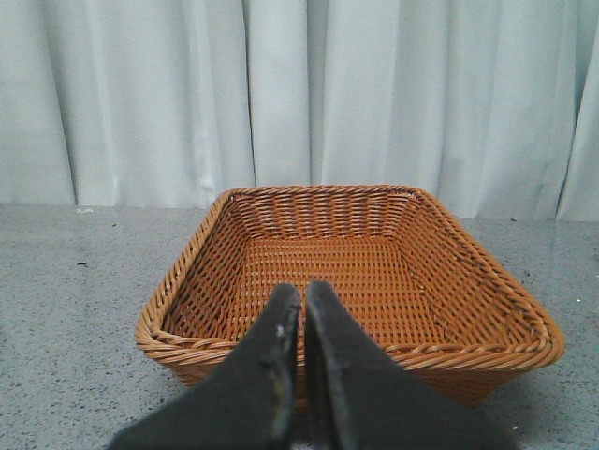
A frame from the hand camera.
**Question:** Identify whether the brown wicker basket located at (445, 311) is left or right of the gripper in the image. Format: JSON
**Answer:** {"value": "right"}

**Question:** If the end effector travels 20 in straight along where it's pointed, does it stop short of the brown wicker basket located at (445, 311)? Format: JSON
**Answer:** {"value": false}

